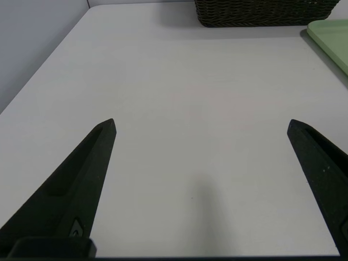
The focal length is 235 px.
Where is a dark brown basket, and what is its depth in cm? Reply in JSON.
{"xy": [263, 13], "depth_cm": 41.0}
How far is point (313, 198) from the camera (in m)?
0.188
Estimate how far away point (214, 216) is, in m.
0.181
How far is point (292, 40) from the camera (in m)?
0.388
